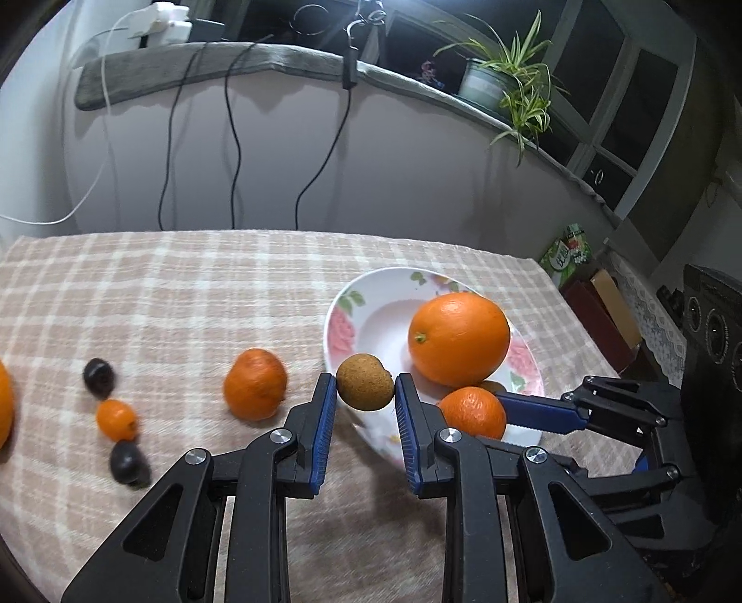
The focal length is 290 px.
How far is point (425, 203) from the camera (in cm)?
51.8
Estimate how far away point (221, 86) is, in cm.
25.8
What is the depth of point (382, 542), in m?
0.117
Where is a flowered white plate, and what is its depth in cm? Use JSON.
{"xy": [369, 317], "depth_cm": 20.7}
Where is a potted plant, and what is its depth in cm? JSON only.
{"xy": [503, 84], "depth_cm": 37.5}
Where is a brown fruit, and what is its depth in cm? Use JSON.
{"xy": [364, 381], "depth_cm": 11.3}
